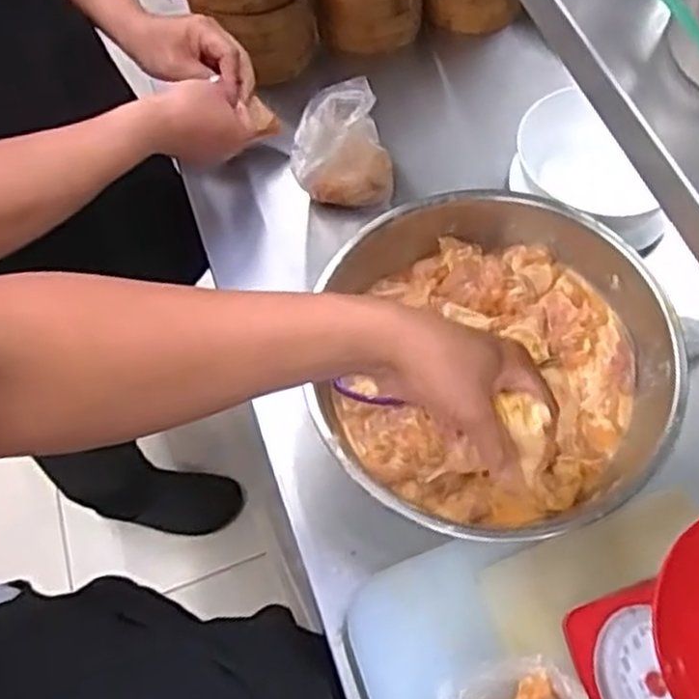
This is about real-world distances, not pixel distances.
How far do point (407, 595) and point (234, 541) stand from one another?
1.001 meters

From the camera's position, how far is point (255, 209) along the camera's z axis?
2.965 feet

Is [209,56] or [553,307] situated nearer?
[553,307]

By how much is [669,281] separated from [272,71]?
0.543 m

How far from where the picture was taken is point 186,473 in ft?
5.344

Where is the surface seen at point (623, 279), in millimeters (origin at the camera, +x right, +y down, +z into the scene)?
(267, -68, 721)

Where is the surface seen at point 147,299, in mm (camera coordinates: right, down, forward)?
(-116, -31, 472)

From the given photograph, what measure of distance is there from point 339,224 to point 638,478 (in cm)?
44.8

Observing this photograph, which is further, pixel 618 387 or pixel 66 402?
pixel 618 387

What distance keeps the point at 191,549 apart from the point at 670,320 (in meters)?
1.196

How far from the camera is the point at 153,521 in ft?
5.320

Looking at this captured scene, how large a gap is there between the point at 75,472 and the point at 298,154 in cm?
106.1

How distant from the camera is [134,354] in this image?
46.4 cm

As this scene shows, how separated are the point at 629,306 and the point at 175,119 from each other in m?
0.472

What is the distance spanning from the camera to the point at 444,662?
64.7 centimetres

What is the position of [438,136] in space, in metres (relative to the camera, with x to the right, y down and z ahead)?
(0.121, -0.288, 1.014)

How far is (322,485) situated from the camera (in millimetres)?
746

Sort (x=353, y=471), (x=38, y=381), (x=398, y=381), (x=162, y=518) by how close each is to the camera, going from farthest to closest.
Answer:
(x=162, y=518) > (x=353, y=471) > (x=398, y=381) > (x=38, y=381)

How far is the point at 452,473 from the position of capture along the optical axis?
68.1cm

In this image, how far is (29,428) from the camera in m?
0.462

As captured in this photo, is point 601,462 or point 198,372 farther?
point 601,462

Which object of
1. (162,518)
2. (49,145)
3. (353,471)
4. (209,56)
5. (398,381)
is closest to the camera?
(398,381)

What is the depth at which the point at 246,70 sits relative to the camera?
839 mm
